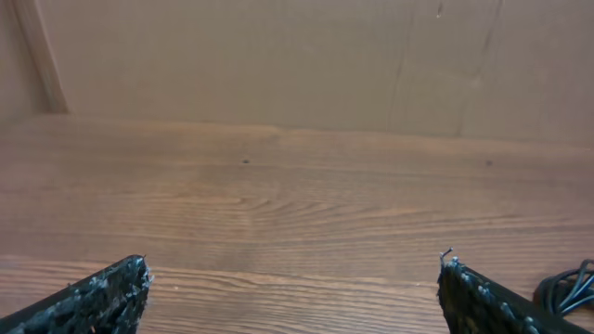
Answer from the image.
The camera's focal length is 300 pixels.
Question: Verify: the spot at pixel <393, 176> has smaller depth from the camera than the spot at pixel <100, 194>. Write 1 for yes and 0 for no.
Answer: 0

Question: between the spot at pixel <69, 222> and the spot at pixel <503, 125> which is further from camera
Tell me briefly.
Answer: the spot at pixel <503, 125>

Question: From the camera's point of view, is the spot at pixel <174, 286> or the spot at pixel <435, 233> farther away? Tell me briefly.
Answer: It would be the spot at pixel <435, 233>.

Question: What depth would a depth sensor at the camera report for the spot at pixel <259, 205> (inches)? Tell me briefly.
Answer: Maybe 15.5 inches.

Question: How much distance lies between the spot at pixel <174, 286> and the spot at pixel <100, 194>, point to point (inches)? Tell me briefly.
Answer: Best guess: 8.0 inches.

